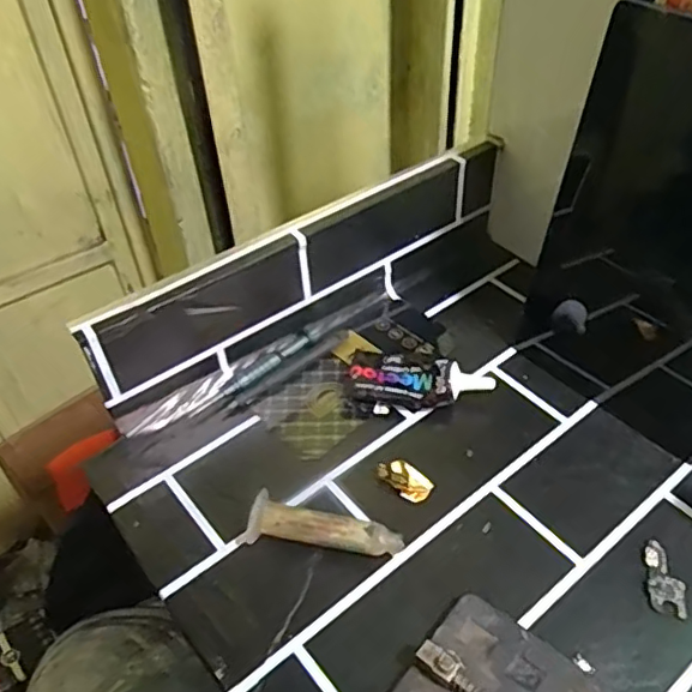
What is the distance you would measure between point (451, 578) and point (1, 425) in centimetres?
90.1

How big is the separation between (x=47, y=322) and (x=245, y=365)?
2.137ft

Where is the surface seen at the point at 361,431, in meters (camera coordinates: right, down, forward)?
(0.011, 0.057, 0.456)

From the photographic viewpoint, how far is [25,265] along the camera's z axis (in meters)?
0.952

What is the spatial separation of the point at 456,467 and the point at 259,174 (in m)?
0.575

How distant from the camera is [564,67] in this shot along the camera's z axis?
0.519 metres

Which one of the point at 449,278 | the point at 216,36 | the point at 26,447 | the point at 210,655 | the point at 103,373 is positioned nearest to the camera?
the point at 210,655

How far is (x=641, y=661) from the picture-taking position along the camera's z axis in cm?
34.4

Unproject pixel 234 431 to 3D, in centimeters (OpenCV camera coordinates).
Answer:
(-7.6, 5.8, 46.2)

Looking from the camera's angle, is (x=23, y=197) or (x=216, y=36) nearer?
(x=216, y=36)

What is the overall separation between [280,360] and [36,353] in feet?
2.256

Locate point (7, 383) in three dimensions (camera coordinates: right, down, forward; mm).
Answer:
(-510, 57, 1031)

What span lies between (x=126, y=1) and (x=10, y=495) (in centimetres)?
81.4

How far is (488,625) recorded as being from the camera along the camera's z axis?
0.353 meters

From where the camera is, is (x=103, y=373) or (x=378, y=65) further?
(x=378, y=65)

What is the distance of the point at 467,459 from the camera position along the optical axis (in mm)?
435

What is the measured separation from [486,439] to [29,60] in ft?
2.495

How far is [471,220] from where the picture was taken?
0.573 metres

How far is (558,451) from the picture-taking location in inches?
17.20

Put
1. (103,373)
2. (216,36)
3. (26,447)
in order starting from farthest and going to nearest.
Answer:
(26,447), (216,36), (103,373)

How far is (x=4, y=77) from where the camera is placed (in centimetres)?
85.2

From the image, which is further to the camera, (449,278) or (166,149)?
(166,149)

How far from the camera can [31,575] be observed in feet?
3.482
